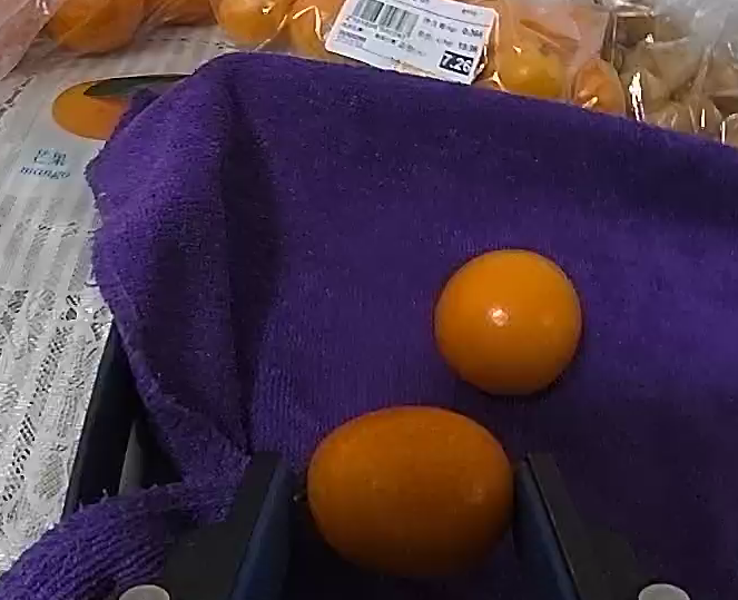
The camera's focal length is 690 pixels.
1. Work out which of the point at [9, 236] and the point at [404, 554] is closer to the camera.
the point at [404, 554]
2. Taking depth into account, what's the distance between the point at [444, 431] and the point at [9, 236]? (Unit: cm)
13.8 cm
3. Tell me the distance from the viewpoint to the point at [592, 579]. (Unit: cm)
8.1 cm
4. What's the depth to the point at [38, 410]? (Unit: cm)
14.5 cm
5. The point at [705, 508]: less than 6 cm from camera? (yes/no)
no
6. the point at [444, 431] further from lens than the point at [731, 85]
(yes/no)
no
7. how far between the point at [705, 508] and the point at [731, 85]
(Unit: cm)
18.2 cm
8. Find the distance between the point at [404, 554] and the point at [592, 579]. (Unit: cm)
3.6 cm
